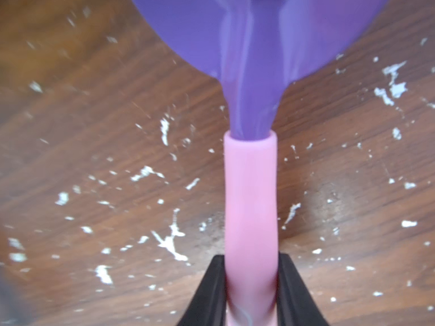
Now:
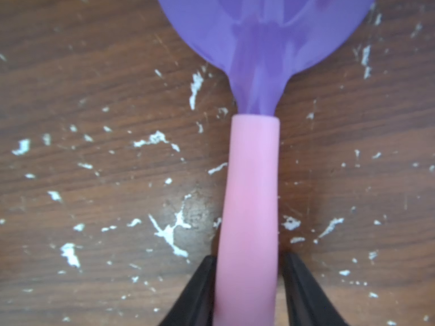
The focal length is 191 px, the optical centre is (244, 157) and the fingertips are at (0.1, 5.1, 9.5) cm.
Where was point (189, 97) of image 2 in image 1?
[161, 137]
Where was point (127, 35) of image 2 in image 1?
[115, 107]
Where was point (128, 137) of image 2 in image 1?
[127, 175]
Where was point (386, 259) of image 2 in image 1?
[349, 232]
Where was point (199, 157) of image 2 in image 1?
[178, 178]
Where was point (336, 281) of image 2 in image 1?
[312, 260]
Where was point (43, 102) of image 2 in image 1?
[71, 164]
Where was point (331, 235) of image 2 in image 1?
[295, 220]
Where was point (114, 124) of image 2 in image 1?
[117, 168]
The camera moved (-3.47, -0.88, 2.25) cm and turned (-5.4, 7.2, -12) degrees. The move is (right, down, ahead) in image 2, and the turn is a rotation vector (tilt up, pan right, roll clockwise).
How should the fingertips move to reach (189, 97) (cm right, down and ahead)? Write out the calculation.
Match in image 1: (161, 137)
Lens distortion: small
Without the rotation = (161, 137) rotated by (5.4, -7.2, 12) degrees = (137, 96)
Disparity in x = 137 − 189 = -52 px
Pixels from centre = 137 − 244 = -107 px
Depth = (focal length × move right − pixels from centre × move ahead) ÷ disparity = (191 × (-3.47) − (-107) × 2.25) ÷ (-52) = (-662.77 − (-240.75)) ÷ (-52) = -422.02 ÷ (-52) = 8.1 cm
Right of the camera ≈ -2.3 cm
Down from the camera ≈ -2.4 cm
Offset = (right, down, depth) − fingertips = (-2.3, -2.4, 8.1) − (0.1, 5.1, 9.5) = (-2.4, -7.5, -1.4) cm
If I closed now, would that point be between the fingertips? no
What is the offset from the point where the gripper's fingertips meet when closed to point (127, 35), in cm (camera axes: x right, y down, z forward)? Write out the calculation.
Match in image 1: (115, 107)
Lens distortion: small
Without the rotation = (115, 107) rotated by (5.4, -7.2, 12) degrees = (88, 49)
Disparity in x = 88 − 127 = -39 px
Pixels from centre = 88 − 244 = -156 px
Depth = (focal length × move right − pixels from centre × move ahead) ÷ disparity = (191 × (-3.47) − (-156) × 2.25) ÷ (-39) = (-662.77 − (-351)) ÷ (-39) = -311.77 ÷ (-39) = 8.0 cm
Right of the camera ≈ -4.9 cm
Down from the camera ≈ -4.8 cm
Offset = (right, down, depth) − fingertips = (-4.9, -4.8, 8.0) − (0.1, 5.1, 9.5) = (-5.0, -9.9, -1.5) cm
If I closed now, would that point be between the fingertips? no
